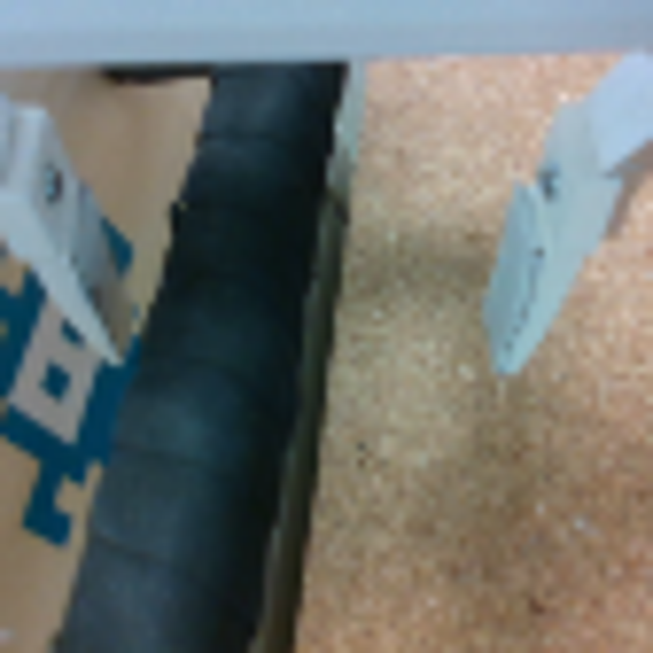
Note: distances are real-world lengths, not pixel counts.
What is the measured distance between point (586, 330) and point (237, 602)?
0.200 metres

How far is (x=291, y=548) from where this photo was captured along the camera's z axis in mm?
315

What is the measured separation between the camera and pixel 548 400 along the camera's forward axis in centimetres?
28.9

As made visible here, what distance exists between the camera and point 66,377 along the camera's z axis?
212mm

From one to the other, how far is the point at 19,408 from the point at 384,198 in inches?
8.27

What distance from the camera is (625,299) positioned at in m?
0.297

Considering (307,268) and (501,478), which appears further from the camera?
(501,478)

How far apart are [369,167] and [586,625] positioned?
221 mm

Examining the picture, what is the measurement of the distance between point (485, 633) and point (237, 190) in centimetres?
16.5

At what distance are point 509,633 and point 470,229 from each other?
16.1 cm

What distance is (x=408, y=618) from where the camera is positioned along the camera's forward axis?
0.267 m

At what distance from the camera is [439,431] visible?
0.981 ft

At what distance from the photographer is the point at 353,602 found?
27.7cm

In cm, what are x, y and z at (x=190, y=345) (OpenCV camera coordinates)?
(-2.7, 0.3, 15.2)

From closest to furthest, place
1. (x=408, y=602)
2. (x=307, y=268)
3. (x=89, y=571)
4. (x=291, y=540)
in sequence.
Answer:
(x=89, y=571) → (x=307, y=268) → (x=408, y=602) → (x=291, y=540)

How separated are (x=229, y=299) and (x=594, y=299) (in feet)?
0.613

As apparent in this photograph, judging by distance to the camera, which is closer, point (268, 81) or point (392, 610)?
point (268, 81)

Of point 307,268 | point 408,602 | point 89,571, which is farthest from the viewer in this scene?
point 408,602

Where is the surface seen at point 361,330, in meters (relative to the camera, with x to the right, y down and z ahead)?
(0.011, 0.001, 0.334)

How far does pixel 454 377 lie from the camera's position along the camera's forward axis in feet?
1.011

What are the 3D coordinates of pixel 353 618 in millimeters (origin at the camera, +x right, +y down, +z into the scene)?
(6, 97, 274)

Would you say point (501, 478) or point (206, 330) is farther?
point (501, 478)

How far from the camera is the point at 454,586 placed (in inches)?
10.52
